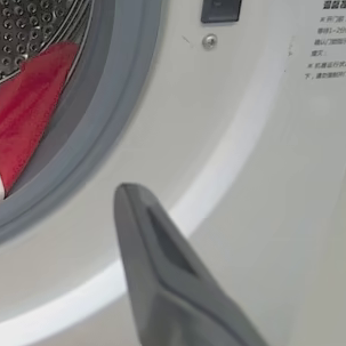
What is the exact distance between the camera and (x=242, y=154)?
32.3cm

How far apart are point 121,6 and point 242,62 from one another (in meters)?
0.073

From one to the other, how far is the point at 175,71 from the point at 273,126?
6.0 cm

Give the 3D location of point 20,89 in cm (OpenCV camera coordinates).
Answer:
(-8.6, -4.8, 31.2)

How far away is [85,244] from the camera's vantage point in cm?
34.0

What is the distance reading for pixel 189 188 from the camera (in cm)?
33.6

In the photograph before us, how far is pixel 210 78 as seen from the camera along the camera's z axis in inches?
11.97

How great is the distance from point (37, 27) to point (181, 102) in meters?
0.377

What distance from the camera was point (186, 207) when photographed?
1.112 feet

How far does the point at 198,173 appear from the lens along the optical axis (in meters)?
0.333

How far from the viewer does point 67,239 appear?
336mm

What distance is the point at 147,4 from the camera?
0.269 m

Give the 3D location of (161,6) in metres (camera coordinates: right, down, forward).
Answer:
(-0.006, -0.080, 0.274)

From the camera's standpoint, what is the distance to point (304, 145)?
0.333m

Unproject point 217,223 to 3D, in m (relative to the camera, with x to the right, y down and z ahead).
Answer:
(0.024, 0.029, 0.345)
